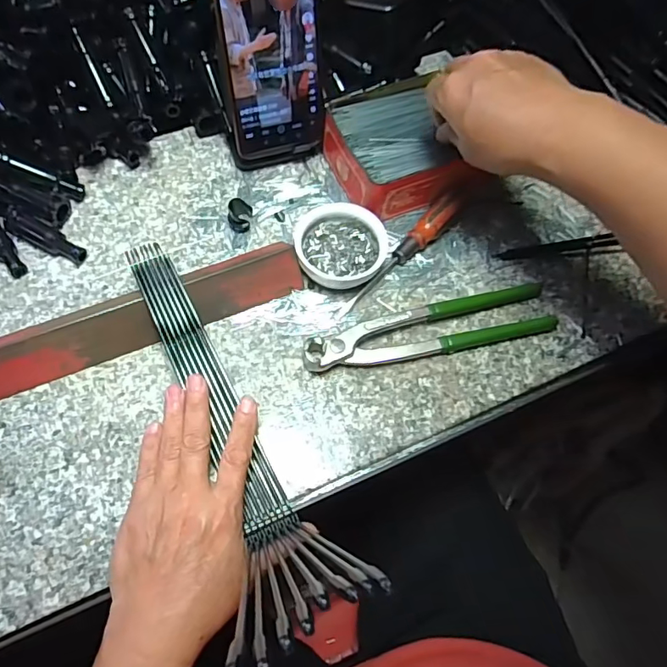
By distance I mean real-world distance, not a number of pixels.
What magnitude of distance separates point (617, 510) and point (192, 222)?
3.907ft

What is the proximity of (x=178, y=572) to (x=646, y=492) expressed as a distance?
1156 millimetres

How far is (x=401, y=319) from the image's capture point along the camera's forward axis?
0.40m

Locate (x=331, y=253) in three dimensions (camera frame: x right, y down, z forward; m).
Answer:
(-0.004, -0.064, 0.423)

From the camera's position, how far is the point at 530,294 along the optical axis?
43.6cm

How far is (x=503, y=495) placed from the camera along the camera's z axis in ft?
3.03

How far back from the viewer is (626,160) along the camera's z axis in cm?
29.8

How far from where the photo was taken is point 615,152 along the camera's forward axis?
30.1 cm

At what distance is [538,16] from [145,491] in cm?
51.1

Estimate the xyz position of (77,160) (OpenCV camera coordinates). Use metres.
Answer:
(-0.232, -0.154, 0.447)

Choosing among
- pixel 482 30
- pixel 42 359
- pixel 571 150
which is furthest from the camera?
pixel 482 30

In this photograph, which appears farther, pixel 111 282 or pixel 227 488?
pixel 111 282

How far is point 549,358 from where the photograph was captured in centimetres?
41.3

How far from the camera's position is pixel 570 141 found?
31.7 cm

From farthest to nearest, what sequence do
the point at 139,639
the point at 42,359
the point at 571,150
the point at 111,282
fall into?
the point at 111,282 > the point at 42,359 > the point at 571,150 > the point at 139,639

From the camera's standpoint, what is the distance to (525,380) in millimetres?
399

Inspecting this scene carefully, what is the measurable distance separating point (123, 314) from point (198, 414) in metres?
0.11

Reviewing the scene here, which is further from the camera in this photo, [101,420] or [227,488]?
[101,420]

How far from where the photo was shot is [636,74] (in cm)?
46.0

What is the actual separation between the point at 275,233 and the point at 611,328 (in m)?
0.29

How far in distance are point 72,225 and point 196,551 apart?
0.30 m

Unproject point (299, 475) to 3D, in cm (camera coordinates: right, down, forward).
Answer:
(-2.5, 10.1, 34.4)

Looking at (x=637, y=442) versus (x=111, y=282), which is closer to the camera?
(x=111, y=282)
